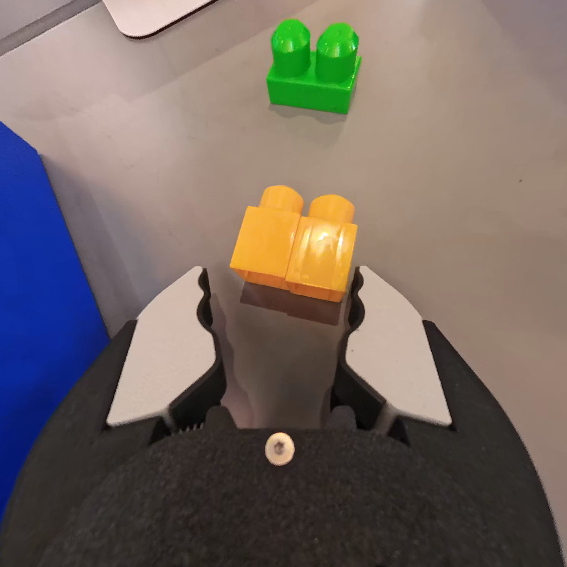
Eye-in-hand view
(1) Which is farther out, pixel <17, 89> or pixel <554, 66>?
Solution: pixel <17, 89>
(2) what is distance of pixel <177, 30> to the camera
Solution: 0.228 meters
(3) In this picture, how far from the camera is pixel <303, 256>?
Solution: 0.124 meters
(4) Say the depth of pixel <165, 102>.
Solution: 0.207 meters
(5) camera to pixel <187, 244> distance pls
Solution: 0.171 meters
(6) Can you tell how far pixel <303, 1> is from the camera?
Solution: 0.216 meters
